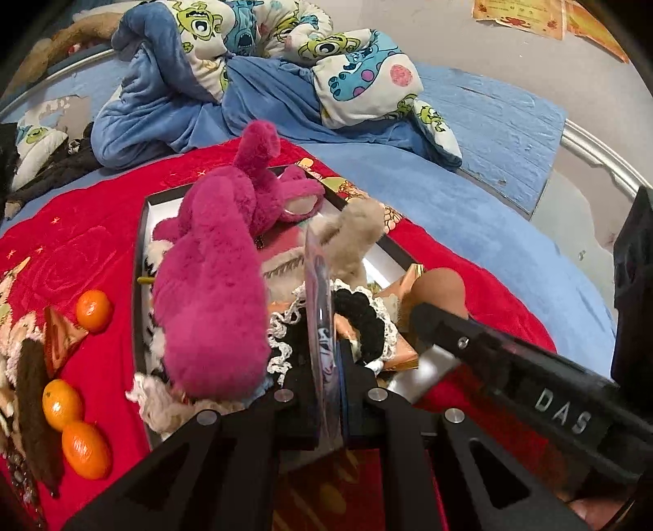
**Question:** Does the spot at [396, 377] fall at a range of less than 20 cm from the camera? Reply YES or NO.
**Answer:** YES

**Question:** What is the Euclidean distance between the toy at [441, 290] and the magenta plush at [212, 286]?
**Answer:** 11.5 cm

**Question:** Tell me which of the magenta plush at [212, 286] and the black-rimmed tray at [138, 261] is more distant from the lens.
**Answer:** the black-rimmed tray

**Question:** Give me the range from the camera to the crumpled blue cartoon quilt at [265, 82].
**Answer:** 54.9 cm

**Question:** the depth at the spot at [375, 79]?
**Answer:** 54.8 cm

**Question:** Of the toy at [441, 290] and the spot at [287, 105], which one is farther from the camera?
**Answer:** the spot at [287, 105]

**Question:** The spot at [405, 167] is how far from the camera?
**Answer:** 55.8 cm

